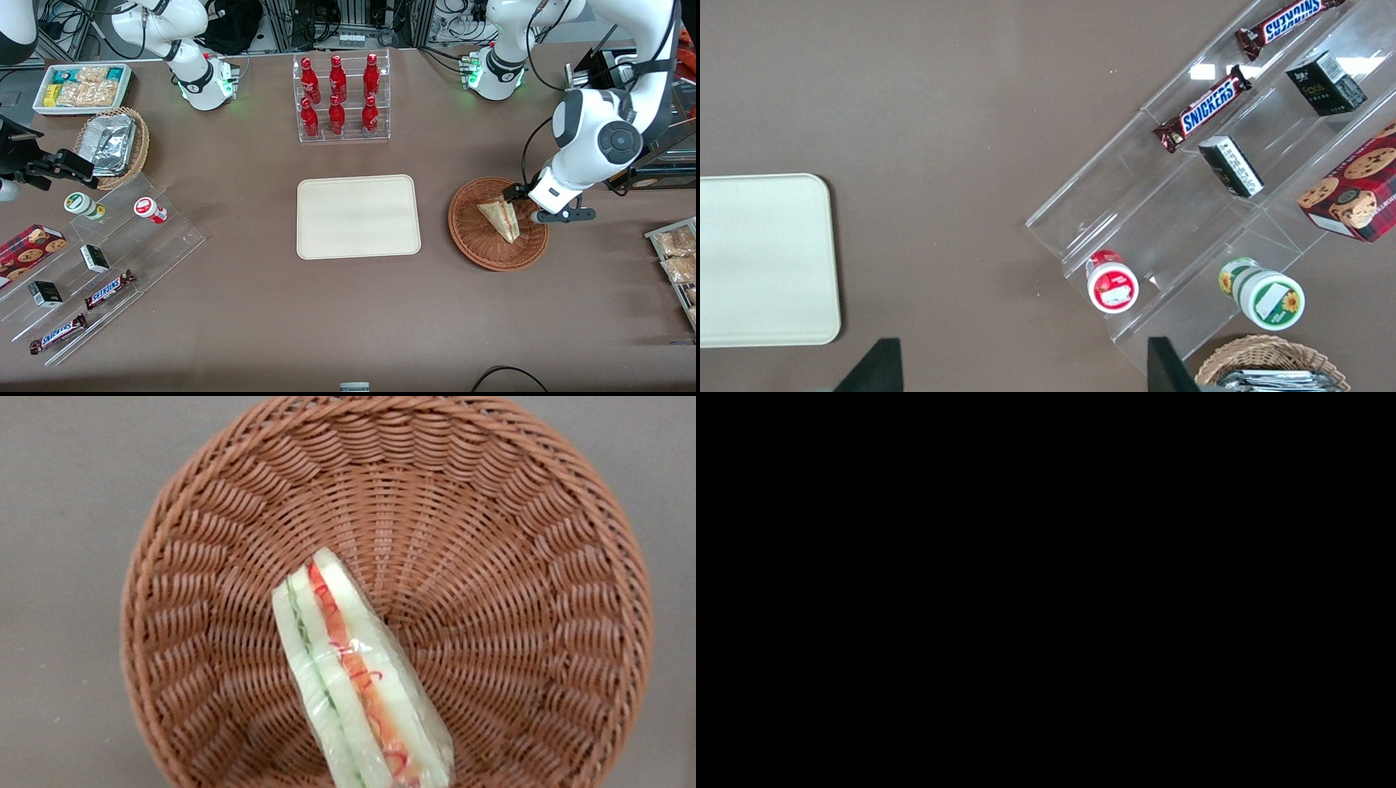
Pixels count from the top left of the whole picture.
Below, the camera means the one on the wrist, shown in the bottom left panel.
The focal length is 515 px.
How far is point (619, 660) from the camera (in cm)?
28.6
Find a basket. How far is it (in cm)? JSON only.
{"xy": [526, 556], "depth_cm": 31.1}
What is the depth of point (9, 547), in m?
0.324
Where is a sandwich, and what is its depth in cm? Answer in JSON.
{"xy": [361, 696], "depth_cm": 24.3}
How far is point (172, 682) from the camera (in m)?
0.304
